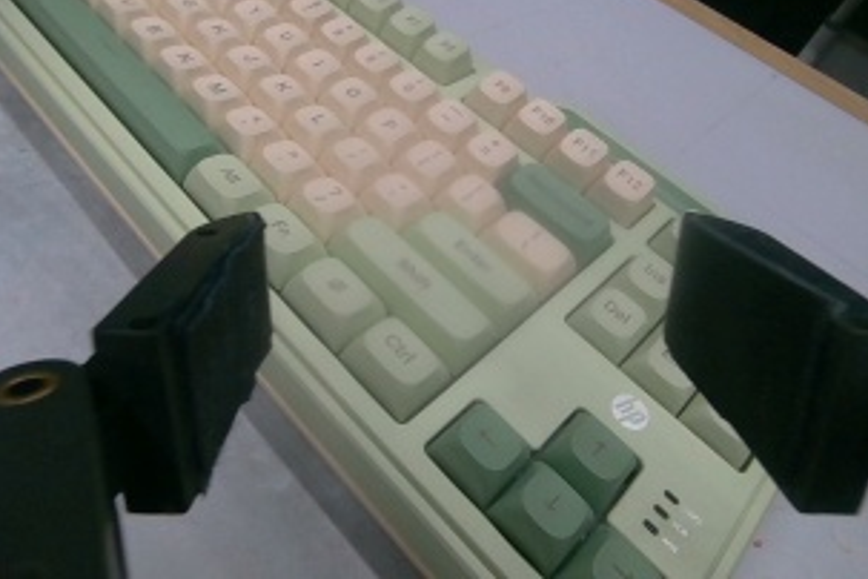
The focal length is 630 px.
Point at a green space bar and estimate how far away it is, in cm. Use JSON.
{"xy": [161, 121], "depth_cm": 18.5}
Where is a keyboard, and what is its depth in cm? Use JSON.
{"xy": [244, 84], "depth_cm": 20.9}
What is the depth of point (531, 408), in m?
0.155
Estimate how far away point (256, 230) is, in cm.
9.5
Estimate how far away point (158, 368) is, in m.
0.066
